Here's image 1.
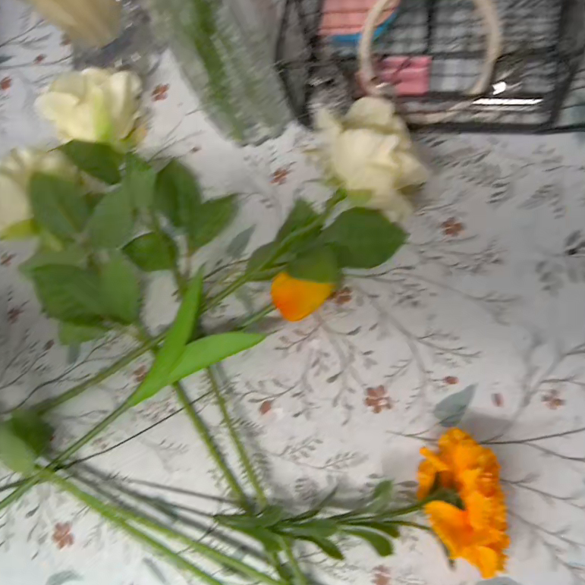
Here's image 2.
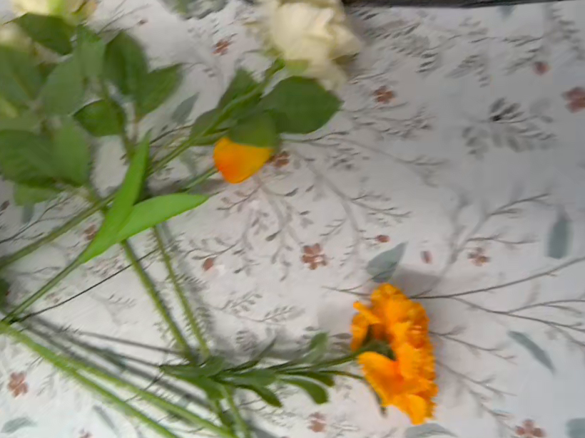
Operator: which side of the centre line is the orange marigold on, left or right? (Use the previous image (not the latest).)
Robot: Right.
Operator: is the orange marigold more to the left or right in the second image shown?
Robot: Right.
